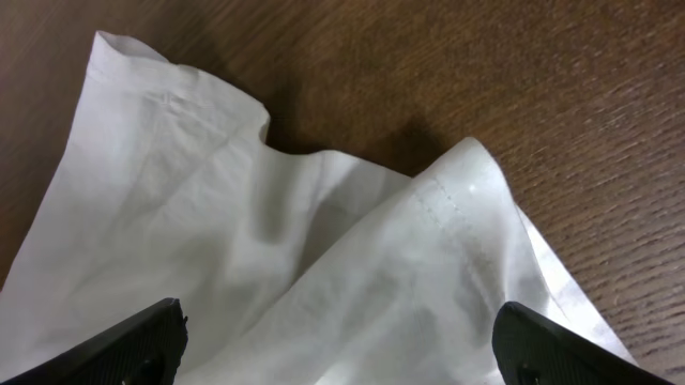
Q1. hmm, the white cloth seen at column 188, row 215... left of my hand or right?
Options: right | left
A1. left

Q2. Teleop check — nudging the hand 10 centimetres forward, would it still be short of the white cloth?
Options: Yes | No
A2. No

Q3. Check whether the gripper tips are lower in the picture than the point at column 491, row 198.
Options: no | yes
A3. yes

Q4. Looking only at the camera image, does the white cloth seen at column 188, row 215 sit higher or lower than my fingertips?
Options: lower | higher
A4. higher

